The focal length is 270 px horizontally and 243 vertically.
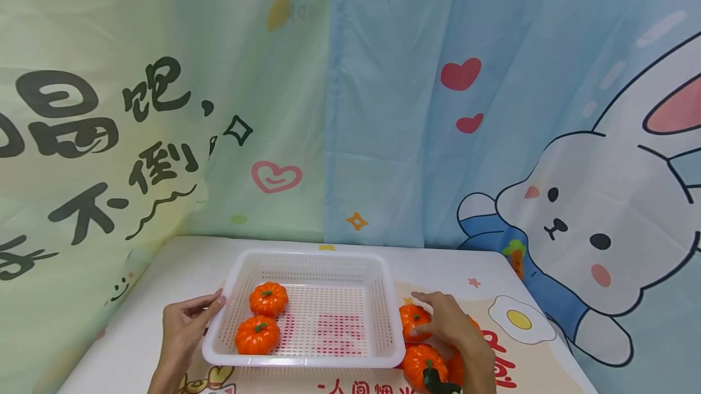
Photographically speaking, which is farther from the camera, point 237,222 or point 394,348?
point 237,222

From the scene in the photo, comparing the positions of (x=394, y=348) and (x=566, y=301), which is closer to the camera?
(x=394, y=348)

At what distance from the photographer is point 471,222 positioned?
0.81 metres

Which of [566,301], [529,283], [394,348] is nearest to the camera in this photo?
[394,348]

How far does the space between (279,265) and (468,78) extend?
0.61m

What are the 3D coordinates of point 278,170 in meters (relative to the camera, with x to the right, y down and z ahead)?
(-0.152, -0.074, 0.664)

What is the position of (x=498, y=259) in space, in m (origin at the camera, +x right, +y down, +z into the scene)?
(0.481, 0.213, 0.825)

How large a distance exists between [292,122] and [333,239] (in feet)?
1.34

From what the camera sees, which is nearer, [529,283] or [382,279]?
[382,279]

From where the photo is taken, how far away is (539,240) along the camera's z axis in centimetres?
71.5

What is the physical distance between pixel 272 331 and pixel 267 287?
4.27 inches

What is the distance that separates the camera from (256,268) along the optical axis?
652mm

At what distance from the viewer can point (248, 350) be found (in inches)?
19.44

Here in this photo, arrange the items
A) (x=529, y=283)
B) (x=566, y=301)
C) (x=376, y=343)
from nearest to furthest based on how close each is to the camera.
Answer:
(x=376, y=343) < (x=566, y=301) < (x=529, y=283)

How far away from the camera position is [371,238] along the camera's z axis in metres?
0.81

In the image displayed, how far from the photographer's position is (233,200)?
0.74 meters

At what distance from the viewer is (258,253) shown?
2.120 ft

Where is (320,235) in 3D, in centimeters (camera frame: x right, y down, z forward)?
(-6.3, 12.8, 81.3)

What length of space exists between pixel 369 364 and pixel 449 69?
0.60 metres

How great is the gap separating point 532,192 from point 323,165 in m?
0.56

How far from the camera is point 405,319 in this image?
584 millimetres

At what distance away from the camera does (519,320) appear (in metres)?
0.65

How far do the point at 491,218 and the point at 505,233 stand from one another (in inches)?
3.44
